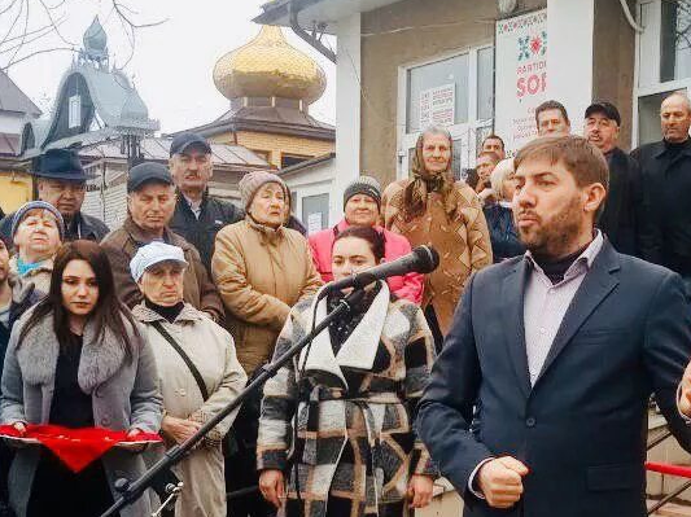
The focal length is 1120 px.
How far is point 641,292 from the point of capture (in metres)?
2.84

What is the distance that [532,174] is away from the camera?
9.74 ft

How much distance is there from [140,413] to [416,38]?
32.2ft

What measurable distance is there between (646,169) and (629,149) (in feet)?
10.1

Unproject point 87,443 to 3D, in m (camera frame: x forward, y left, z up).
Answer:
(4.53, 1.02, -0.74)

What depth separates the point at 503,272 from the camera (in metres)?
3.11

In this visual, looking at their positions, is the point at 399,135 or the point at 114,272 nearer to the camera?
the point at 114,272

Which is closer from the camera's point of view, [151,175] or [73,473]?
[73,473]

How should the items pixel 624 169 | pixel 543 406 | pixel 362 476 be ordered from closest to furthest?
pixel 543 406, pixel 362 476, pixel 624 169

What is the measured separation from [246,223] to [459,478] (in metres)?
3.55

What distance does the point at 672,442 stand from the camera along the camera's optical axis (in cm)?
782

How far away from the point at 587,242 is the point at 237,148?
82.8ft

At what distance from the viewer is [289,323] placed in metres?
4.68

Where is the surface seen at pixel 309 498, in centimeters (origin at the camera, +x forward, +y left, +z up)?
(454, 15, -98)

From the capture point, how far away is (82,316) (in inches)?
190

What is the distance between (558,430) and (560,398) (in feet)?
0.27

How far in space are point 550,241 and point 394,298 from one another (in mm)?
2019

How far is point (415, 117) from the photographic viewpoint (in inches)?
554

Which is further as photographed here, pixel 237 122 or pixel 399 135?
pixel 237 122

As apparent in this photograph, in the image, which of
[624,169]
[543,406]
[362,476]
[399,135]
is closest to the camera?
[543,406]

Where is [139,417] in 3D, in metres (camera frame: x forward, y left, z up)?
(4.90, 0.88, -0.69)

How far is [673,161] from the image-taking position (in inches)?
311

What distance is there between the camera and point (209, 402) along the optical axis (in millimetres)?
5289
